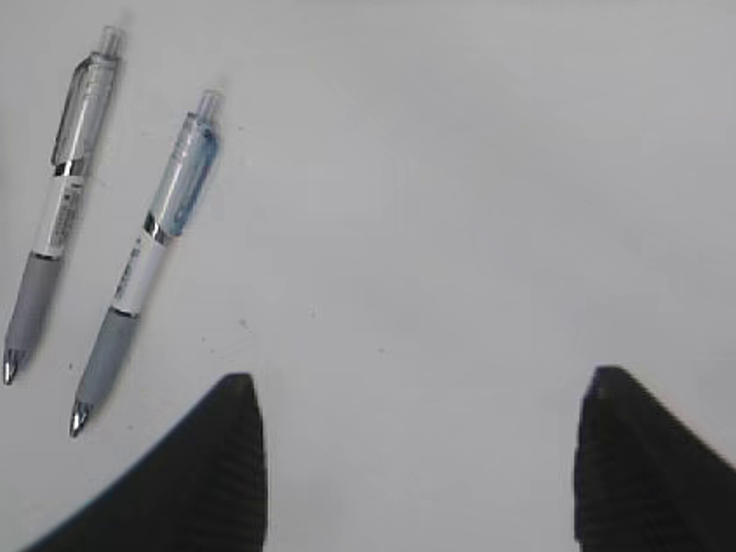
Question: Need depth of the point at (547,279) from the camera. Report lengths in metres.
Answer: 0.348 metres.

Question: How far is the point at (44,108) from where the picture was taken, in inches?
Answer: 14.0 inches.

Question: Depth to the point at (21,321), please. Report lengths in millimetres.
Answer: 357 millimetres.

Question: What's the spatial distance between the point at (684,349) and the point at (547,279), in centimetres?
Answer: 6.3 centimetres.

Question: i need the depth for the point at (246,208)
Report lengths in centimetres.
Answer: 35.5 centimetres.

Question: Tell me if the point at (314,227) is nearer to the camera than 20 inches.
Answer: Yes.

